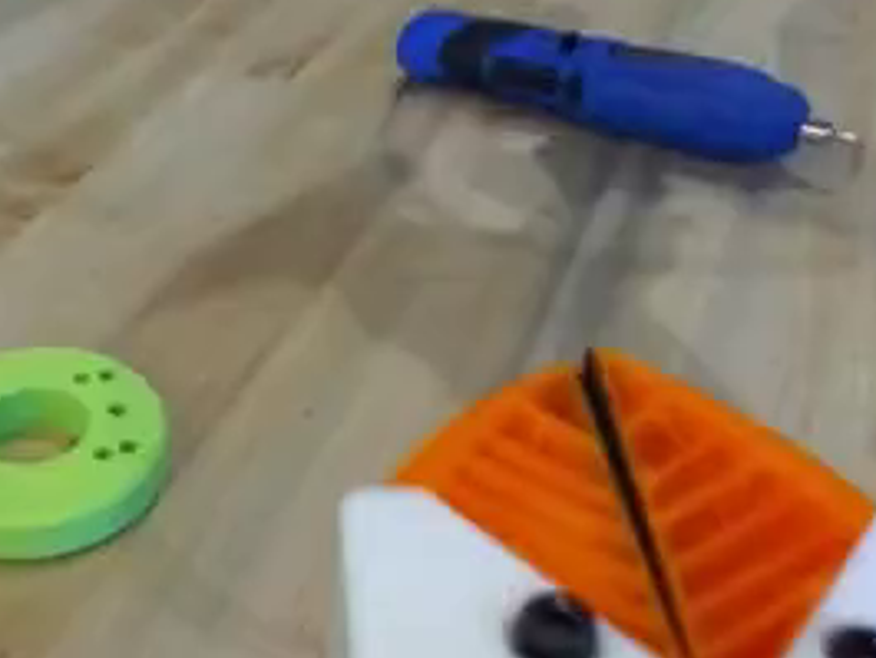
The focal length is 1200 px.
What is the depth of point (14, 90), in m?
0.631
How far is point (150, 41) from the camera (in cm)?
68.7
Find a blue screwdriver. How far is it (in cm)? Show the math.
Location: (692, 104)
Edge pixels: (396, 45), (853, 137)
Apparent size = √((853 − 396)² + (137 − 45)²) = 466 px
True size ≈ 23.2 cm
Distance = focal length × true size ÷ apparent size = 1200 × 23.2 ÷ 466 = 59.7 cm
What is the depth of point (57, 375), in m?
0.419
